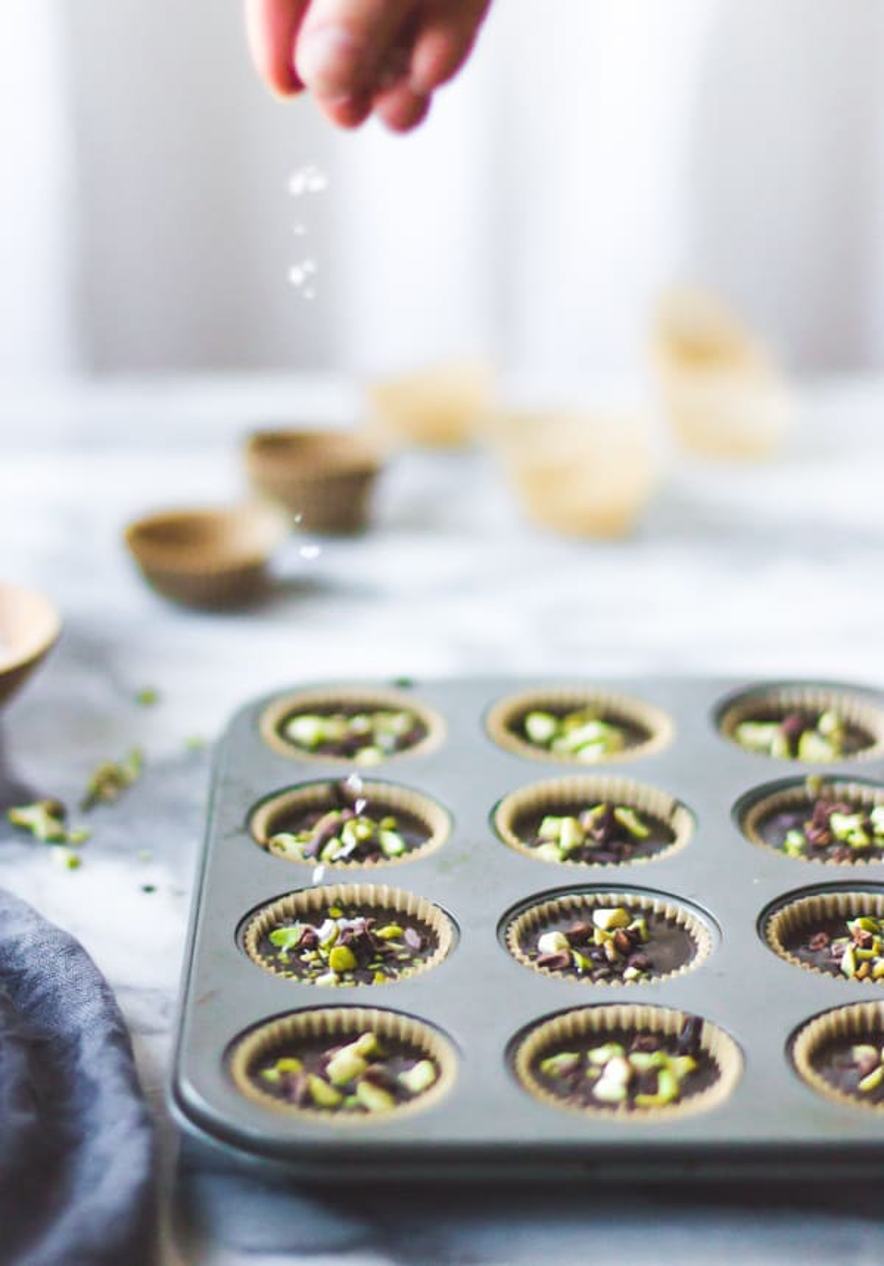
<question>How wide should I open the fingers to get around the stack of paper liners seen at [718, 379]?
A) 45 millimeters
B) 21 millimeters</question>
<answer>A) 45 millimeters</answer>
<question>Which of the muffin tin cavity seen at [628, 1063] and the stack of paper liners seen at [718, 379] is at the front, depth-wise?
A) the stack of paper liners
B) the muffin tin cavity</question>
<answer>B) the muffin tin cavity</answer>
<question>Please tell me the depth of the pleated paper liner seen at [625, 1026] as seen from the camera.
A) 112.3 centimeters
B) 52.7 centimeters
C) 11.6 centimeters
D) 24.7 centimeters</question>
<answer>B) 52.7 centimeters</answer>
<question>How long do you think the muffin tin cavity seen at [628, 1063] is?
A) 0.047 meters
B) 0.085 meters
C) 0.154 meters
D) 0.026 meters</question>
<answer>A) 0.047 meters</answer>
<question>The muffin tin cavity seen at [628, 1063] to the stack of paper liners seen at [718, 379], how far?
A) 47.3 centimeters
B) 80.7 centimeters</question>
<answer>A) 47.3 centimeters</answer>
